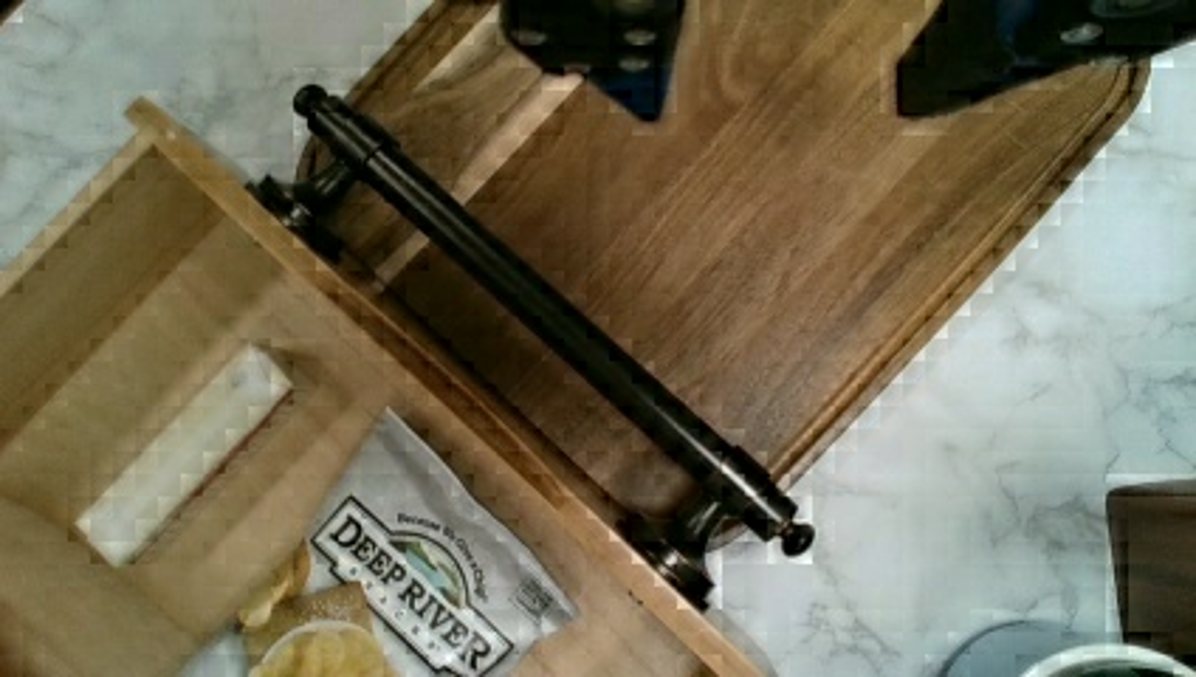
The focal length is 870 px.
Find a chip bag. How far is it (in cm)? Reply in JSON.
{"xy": [410, 579], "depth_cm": 39.3}
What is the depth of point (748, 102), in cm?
46.0
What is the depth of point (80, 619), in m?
0.421
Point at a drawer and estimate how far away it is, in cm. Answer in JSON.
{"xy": [167, 424], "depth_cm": 44.0}
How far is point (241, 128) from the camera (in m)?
0.475
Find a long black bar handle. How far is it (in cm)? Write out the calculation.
Pixel: (548, 320)
Endpoints: (304, 91), (802, 541)
Apparent size = sqrt((802 - 304)**2 + (541 - 91)**2) = 671 px
Actual size ~ 29.4 cm
Distance = focal length * actual size / apparent size = 870 * 29.4 / 671 = 38.1 cm
